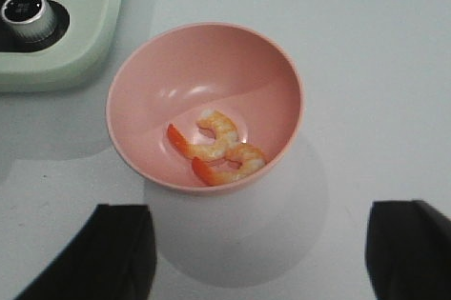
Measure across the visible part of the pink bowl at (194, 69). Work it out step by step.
Actual size ≈ 13.1 cm
Opposite edges: (106, 108), (302, 108)
Size in pixels = 302 - 106 = 196 px
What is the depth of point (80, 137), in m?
0.375
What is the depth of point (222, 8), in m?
0.440
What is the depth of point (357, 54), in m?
0.410
